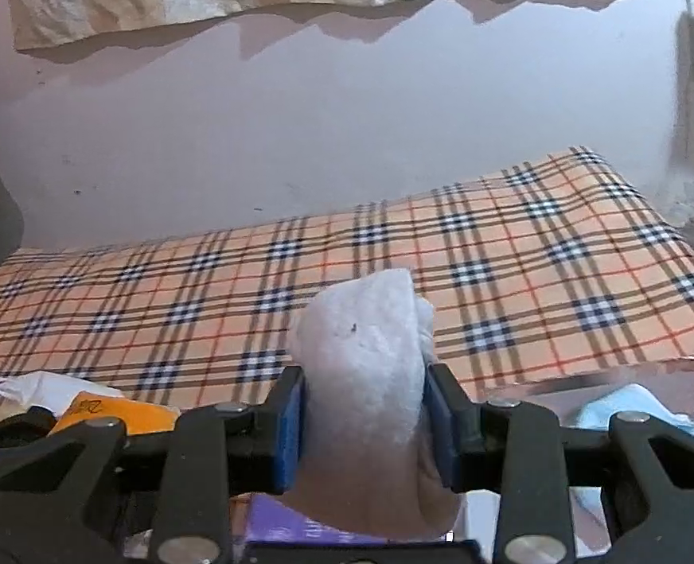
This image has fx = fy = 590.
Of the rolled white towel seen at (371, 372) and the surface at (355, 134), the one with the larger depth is the surface at (355, 134).
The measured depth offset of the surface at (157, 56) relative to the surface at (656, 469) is 100 cm.
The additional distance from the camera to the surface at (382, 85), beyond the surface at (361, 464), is 96 cm.
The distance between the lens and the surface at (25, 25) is 100 cm.
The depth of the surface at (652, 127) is 107 cm.
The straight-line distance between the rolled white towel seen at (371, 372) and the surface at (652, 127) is 118 cm.
